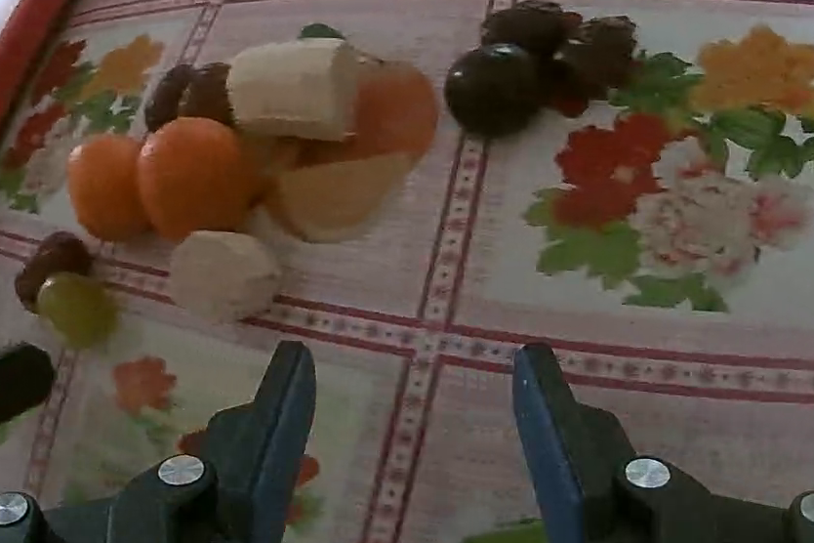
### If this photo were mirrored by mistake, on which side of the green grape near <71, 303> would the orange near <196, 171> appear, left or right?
Left

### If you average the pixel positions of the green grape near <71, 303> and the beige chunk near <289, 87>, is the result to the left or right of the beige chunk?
Left

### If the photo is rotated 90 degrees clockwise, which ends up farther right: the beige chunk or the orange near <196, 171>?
The beige chunk

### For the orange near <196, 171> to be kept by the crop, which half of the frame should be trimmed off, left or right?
Right

